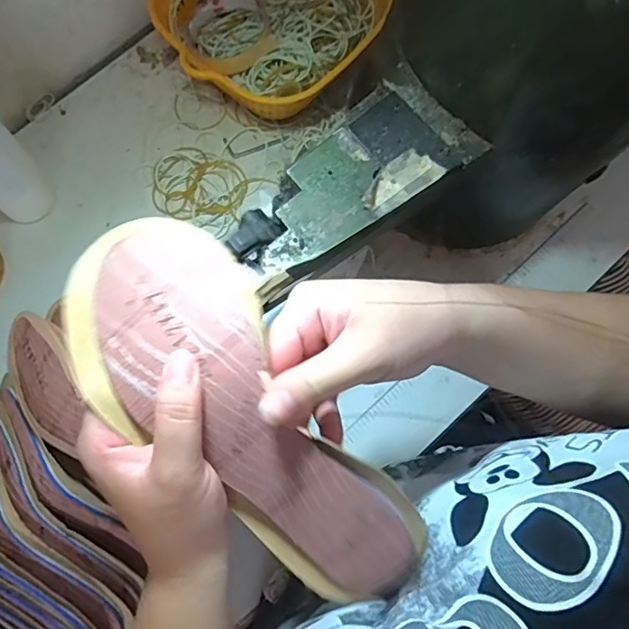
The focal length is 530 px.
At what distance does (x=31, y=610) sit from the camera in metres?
0.42

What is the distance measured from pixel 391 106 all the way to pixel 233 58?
206 mm

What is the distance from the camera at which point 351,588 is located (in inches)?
11.91

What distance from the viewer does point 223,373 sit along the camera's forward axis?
0.867ft

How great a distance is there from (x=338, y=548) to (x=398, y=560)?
0.03 m

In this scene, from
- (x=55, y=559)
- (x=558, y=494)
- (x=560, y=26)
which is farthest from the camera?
(x=55, y=559)

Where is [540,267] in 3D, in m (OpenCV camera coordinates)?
(0.226, -0.048, 0.552)

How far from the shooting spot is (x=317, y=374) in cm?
26.5

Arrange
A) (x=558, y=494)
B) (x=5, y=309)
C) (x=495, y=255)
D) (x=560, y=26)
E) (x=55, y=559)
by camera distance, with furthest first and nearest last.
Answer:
(x=495, y=255) > (x=5, y=309) > (x=55, y=559) > (x=560, y=26) > (x=558, y=494)

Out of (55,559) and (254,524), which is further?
(55,559)

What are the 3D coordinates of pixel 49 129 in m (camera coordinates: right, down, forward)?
(-0.280, -0.195, 0.537)

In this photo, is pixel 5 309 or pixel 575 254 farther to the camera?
pixel 575 254

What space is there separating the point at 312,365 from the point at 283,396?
2.1 cm

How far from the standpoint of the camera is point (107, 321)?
0.895 feet

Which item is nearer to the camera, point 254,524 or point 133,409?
point 133,409

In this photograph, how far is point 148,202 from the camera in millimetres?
535

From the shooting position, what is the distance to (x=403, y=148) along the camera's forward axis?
36.6 cm

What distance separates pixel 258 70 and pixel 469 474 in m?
0.40

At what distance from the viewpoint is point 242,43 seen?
1.664ft

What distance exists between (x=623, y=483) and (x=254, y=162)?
43.1 centimetres

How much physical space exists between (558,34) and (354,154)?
0.437ft

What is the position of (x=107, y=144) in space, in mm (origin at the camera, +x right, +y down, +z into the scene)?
(-218, -178, 540)

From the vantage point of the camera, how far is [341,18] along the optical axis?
1.726 ft
